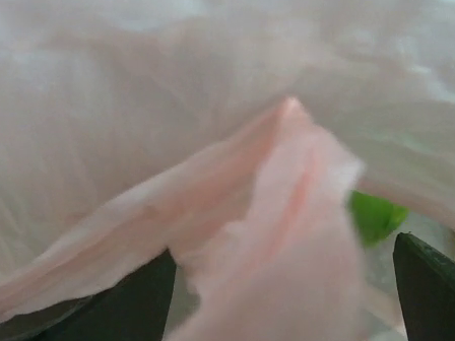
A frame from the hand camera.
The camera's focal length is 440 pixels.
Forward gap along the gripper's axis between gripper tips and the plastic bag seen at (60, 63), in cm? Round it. 8 centimeters
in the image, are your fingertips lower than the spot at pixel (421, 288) no
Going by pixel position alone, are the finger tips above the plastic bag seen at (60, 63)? no
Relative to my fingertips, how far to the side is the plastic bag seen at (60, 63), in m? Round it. left 0.09 meters
